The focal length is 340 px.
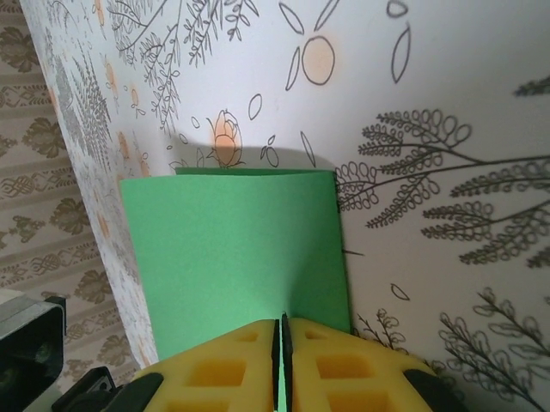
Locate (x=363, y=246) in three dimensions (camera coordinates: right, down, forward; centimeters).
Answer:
(1.8, 0.9, 7.1)

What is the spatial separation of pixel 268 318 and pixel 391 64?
2.89 inches

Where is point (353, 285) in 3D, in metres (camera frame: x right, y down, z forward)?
(0.017, 0.018, 0.077)

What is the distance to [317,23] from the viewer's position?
0.064m

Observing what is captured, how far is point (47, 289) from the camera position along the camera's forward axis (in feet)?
1.935

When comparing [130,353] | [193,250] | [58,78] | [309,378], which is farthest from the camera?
[130,353]

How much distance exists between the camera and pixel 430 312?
2.43 inches

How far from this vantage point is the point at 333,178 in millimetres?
72

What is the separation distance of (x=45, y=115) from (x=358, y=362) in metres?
0.671

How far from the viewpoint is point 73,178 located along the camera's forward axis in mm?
598

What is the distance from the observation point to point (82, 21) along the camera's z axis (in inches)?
8.37

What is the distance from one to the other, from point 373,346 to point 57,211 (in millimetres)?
659

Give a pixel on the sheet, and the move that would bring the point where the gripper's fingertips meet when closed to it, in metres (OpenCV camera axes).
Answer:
(232, 250), offset (-0.015, -0.022, 0.007)

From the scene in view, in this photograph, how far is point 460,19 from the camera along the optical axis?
1.76 inches

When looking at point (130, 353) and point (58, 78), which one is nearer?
point (58, 78)

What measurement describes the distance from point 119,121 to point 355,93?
0.187 meters

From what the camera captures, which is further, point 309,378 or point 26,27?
point 26,27

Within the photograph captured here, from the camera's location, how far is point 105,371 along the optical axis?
0.213 m
